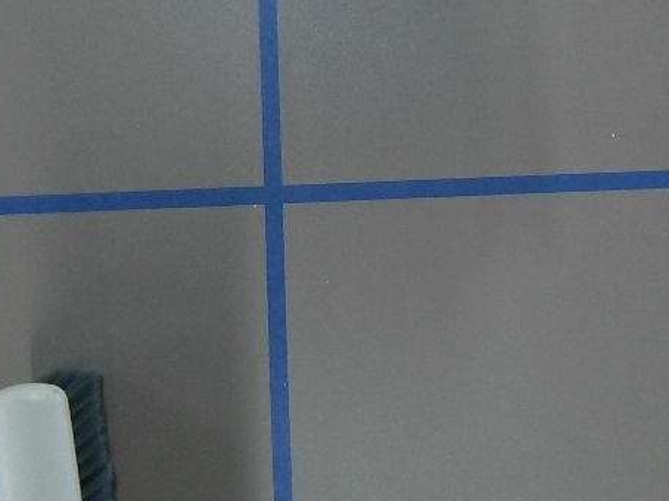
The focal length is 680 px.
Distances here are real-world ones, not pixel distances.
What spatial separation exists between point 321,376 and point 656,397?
0.18 m

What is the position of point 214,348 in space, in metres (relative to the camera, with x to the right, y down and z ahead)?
(-0.064, 0.052, 0.364)

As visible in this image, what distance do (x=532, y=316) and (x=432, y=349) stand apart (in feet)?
0.19

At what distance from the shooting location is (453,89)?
0.37m

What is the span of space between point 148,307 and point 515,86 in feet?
0.76

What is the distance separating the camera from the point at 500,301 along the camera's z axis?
362mm

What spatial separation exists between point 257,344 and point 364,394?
0.208ft

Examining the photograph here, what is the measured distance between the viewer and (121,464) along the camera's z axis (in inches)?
14.19

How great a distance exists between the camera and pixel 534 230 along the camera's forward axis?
36.4 centimetres

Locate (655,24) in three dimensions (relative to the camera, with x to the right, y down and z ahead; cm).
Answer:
(17.5, -12.3, 36.9)

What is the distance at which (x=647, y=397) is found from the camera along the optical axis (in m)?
0.36

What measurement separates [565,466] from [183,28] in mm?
312

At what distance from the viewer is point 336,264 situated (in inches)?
14.40

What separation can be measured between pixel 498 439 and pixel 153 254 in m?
0.21

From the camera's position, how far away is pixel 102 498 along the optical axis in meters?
0.35

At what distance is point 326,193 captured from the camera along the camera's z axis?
0.37 meters

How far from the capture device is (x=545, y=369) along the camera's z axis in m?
0.36

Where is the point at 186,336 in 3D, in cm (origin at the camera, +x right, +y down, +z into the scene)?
(-7.9, 4.6, 36.5)
